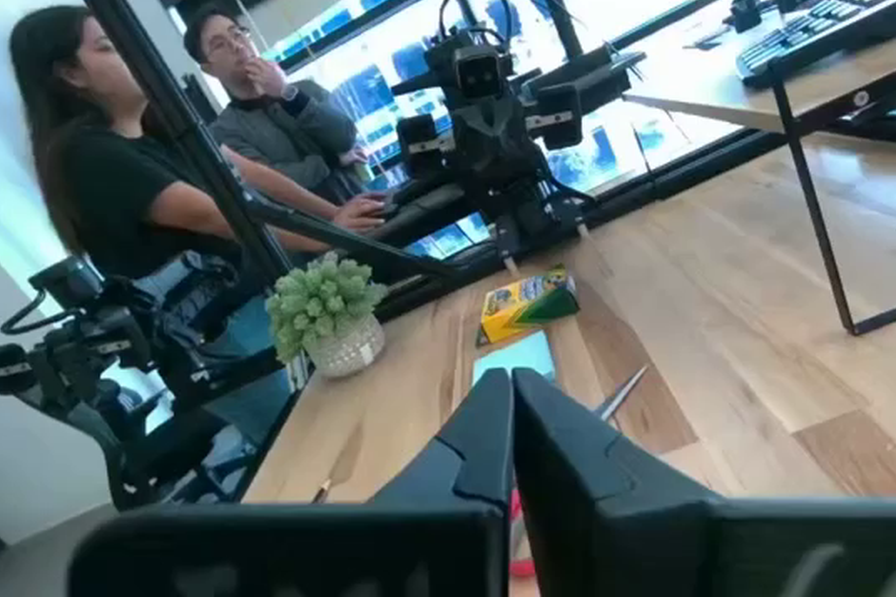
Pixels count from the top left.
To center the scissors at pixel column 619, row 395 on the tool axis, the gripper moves 10.1 centimetres to the right and 15.0 centimetres down.
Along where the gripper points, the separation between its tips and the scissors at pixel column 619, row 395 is 25.3 centimetres.
